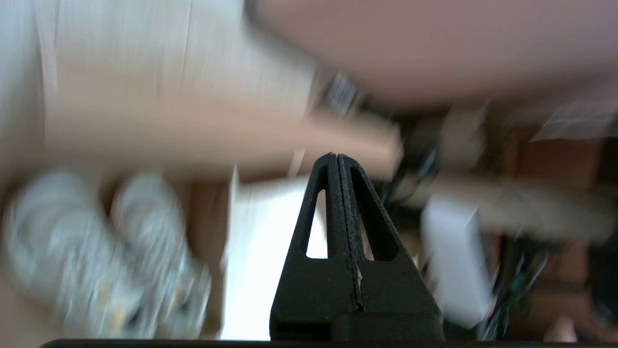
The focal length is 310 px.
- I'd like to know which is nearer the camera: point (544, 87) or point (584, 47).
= point (584, 47)
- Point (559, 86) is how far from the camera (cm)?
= 71.8
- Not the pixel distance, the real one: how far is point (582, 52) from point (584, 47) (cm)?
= 1.9
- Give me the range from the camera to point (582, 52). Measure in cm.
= 60.0
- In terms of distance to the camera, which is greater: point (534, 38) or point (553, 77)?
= point (553, 77)
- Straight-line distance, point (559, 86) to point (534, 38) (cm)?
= 21.8
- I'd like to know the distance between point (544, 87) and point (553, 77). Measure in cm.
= 4.7
